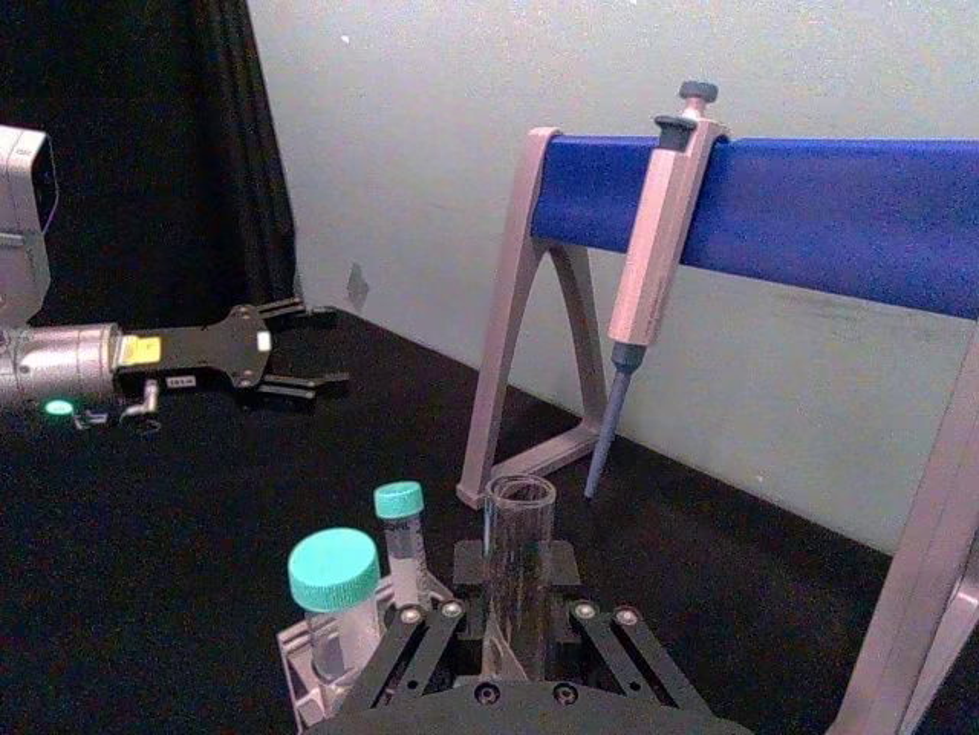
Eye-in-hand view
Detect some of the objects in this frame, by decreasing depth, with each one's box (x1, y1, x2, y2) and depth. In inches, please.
- pipette: [584, 81, 728, 499]; 11.8 in
- teal-capped plastic tube: [373, 481, 431, 609]; 10.6 in
- teal-capped plastic tube: [288, 528, 381, 717]; 8.8 in

